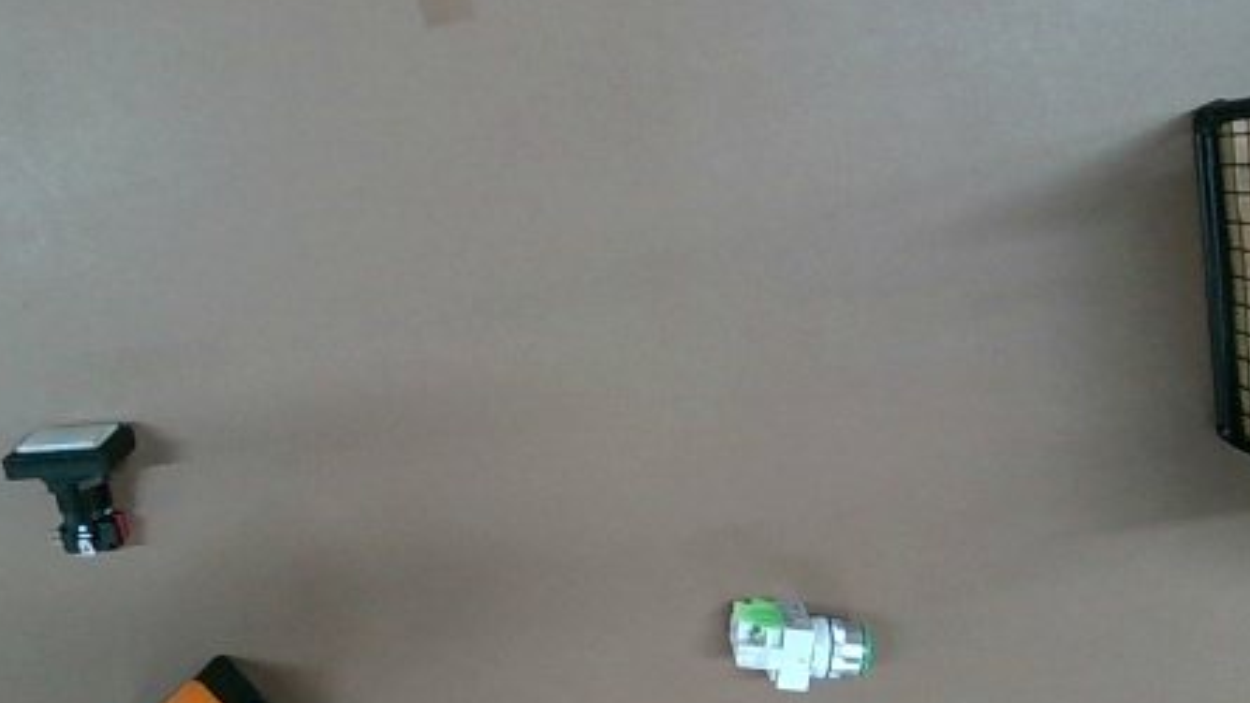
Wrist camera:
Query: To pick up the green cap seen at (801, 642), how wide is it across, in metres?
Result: Around 0.037 m
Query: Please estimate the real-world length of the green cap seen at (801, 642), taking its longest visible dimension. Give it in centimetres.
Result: Around 6.9 cm
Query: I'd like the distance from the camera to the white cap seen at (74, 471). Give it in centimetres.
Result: Around 50.7 cm
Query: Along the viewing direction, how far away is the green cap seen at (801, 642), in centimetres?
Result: Around 50.0 cm
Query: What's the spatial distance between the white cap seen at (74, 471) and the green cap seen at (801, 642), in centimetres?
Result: Around 34.8 cm
